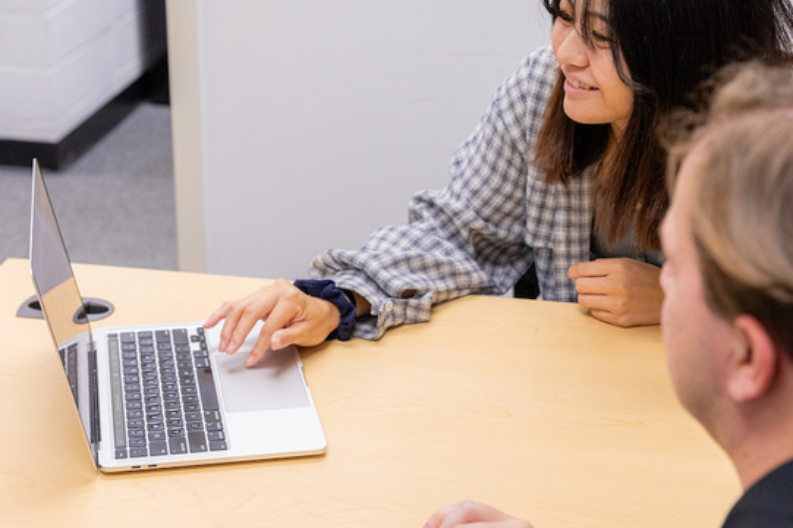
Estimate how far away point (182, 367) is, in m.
1.127
